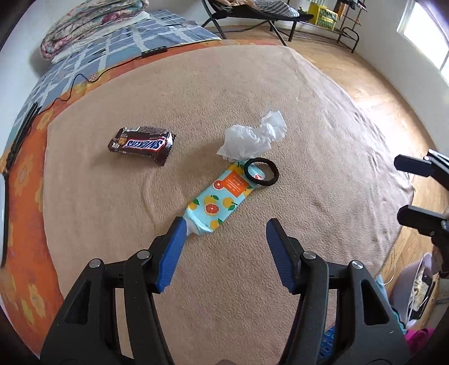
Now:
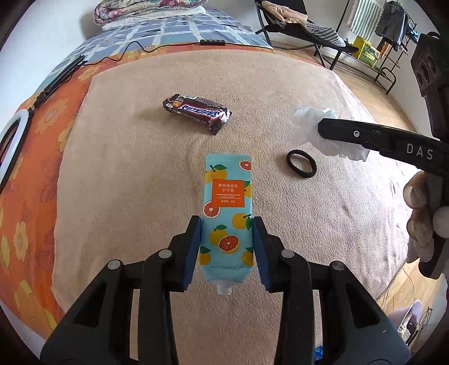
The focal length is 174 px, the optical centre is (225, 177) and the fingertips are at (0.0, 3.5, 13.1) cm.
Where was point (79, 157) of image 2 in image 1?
[55, 213]
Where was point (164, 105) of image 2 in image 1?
[110, 148]
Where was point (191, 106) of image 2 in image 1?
[135, 140]
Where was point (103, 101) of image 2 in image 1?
[61, 151]
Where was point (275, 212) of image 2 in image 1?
[236, 231]
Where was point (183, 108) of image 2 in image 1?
[129, 144]
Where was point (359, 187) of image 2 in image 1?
[331, 174]
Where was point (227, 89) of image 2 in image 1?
[170, 106]
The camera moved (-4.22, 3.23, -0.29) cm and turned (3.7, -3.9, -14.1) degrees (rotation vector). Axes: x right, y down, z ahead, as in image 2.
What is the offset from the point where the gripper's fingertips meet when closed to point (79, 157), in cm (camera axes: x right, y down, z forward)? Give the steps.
In image 1: (55, 213)
Lens distortion: too large to triangulate
Depth: about 16.3 cm
Right of the camera: about -18.8 cm
Down from the camera: about -2.7 cm
From the fingertips = (right, down, depth) - fingertips = (-18.8, -2.7, 16.3) - (0.0, 3.5, 13.1) = (-18.8, -6.2, 3.2) cm
Between the fingers? no
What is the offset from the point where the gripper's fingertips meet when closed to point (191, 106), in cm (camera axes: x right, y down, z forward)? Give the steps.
In image 1: (135, 140)
Lens distortion: too large to triangulate
Depth: about 20.6 cm
Right of the camera: about -4.4 cm
Down from the camera: about -9.1 cm
From the fingertips = (right, down, depth) - fingertips = (-4.4, -9.1, 20.6) - (0.0, 3.5, 13.1) = (-4.4, -12.6, 7.5) cm
Between the fingers? no
